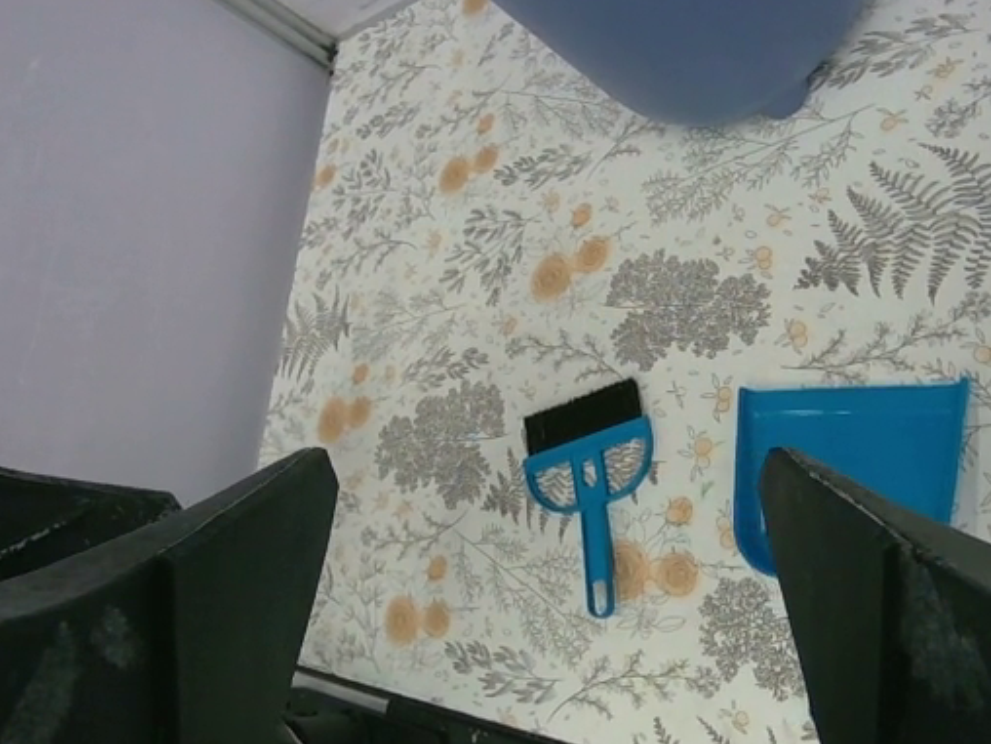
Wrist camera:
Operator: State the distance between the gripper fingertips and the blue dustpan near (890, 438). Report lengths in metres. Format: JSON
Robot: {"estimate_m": 0.334}
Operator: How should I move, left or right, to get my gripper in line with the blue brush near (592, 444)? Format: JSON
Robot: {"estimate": "right"}
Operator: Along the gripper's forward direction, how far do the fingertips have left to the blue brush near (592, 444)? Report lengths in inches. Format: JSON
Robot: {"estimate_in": 9.1}
